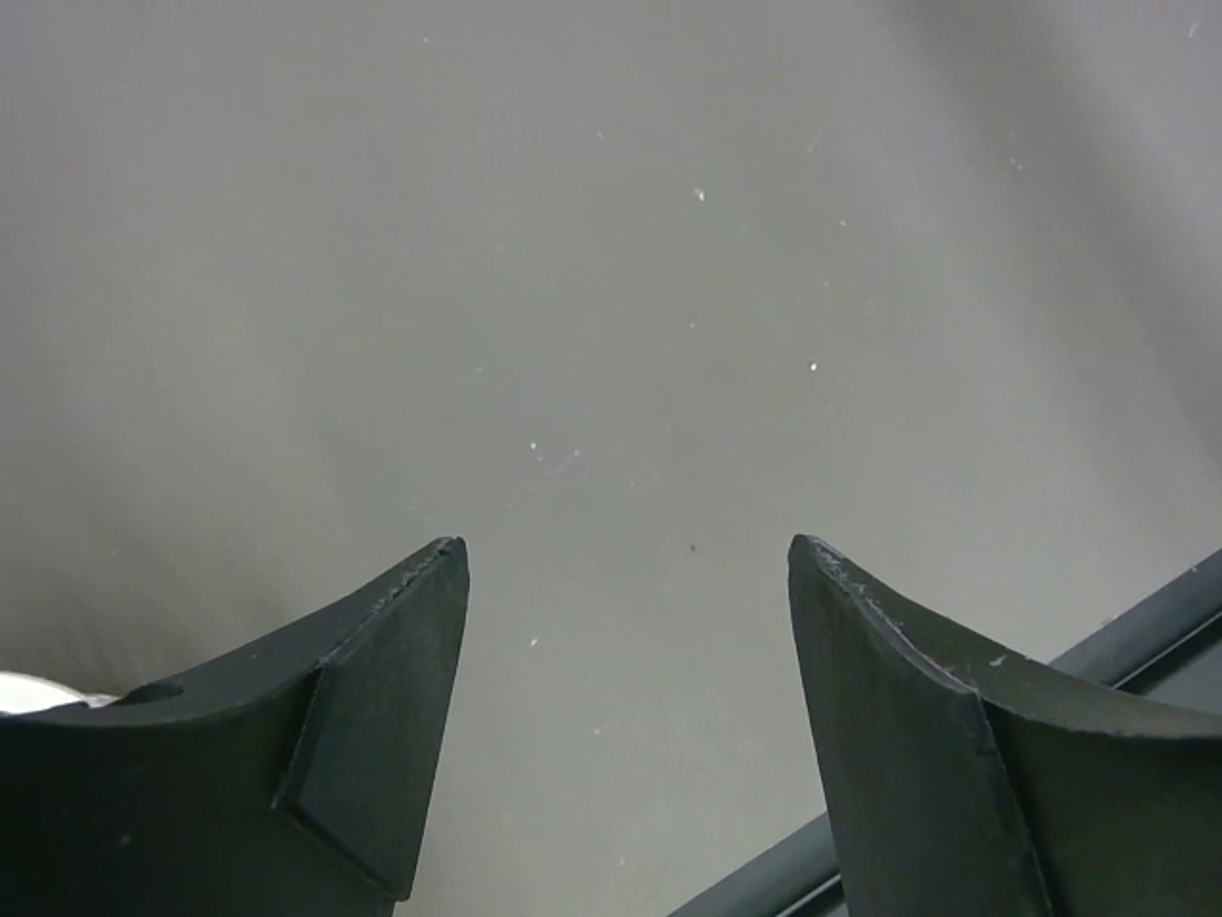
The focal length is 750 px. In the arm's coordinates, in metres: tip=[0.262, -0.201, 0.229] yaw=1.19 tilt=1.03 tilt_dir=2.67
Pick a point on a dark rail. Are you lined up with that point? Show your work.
Dark rail: pixel (1127, 640)
Going straight down, the gripper lands at: (569, 565)
Gap right in the image ≈ 0.300 m
Gap up in the image ≈ -0.042 m
Image right, in the arm's axes = (cos(yaw), sin(yaw)) = (cos(1.19), sin(1.19)) = (0.372, 0.928)
Image up, in the arm's axes = (-sin(yaw), cos(yaw)) = (-0.928, 0.372)
Move = gap right × image right + gap up × image up = 0.300 × (0.372, 0.928) + (-0.042) × (-0.928, 0.372) = (0.151, 0.263) m
Goal = tip + move = (0.262, -0.201) + (0.151, 0.263) = (0.413, 0.062) m
Distance to move = √(0.151² + 0.263²) = 0.303 m
Lined up (within 0.02 m)? 0.303 ≥ 0.02, so no
